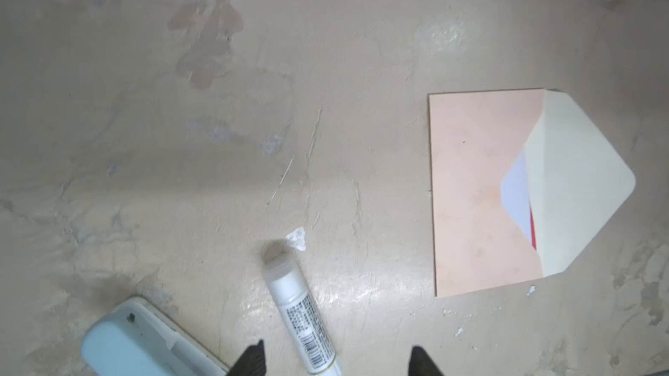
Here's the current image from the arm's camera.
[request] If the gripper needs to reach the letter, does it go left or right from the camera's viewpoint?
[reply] right
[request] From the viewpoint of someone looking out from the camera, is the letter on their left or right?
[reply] right
